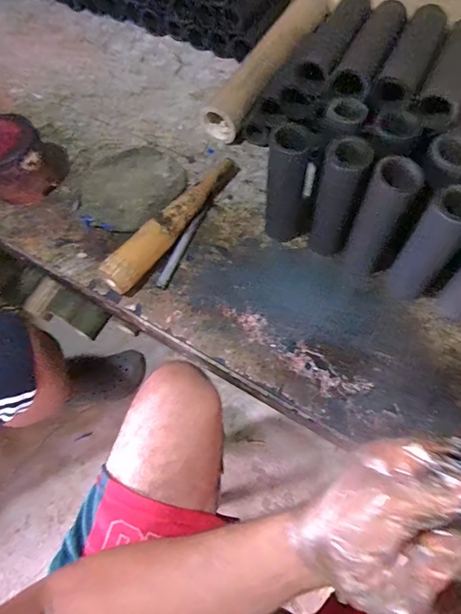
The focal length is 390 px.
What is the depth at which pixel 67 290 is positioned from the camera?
44.33 inches

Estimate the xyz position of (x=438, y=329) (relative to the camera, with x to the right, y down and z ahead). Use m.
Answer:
(0.286, 0.030, 0.529)

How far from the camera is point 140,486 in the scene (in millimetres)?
424

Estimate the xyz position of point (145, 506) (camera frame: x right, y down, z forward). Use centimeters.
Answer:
(-9.1, 21.7, 44.0)

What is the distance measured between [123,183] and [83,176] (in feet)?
0.236

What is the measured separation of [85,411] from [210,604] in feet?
2.758

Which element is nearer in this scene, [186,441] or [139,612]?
[139,612]

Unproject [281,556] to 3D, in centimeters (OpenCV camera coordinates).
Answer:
(3.8, 18.1, 29.2)

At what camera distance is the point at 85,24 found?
2.898ft

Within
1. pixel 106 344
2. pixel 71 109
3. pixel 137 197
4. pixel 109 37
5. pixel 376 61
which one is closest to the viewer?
pixel 376 61

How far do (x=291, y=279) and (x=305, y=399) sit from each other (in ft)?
0.582

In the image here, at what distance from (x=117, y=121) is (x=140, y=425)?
571 mm

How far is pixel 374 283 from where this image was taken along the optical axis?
1.846 feet

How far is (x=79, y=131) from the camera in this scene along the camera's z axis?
0.731 m

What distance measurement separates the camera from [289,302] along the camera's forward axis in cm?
56.1

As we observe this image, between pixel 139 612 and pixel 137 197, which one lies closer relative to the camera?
pixel 139 612

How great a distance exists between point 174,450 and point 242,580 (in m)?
0.169

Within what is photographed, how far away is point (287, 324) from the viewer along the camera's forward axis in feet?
1.790

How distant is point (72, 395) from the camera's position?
104.2 centimetres

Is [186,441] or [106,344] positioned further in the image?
[106,344]

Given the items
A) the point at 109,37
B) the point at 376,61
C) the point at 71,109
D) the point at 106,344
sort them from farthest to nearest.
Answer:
the point at 106,344, the point at 109,37, the point at 71,109, the point at 376,61

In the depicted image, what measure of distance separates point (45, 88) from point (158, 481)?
76.2 cm

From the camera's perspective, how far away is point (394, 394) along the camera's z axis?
494mm
